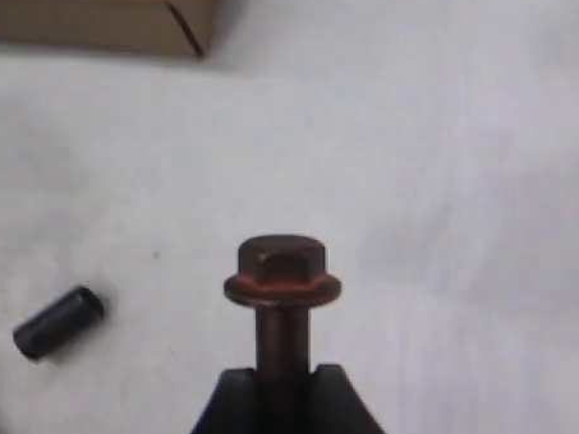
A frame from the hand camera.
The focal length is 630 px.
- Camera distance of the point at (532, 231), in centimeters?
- It's roughly 25.3cm from the lens.
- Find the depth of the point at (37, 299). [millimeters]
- 274mm or so.
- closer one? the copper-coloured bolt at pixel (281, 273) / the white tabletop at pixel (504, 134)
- The copper-coloured bolt sits closer.
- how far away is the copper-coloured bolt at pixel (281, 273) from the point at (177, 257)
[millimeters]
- I'd say 181mm.
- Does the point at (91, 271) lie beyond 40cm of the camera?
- Nope.
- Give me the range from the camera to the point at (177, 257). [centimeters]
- It's about 26.9cm away.
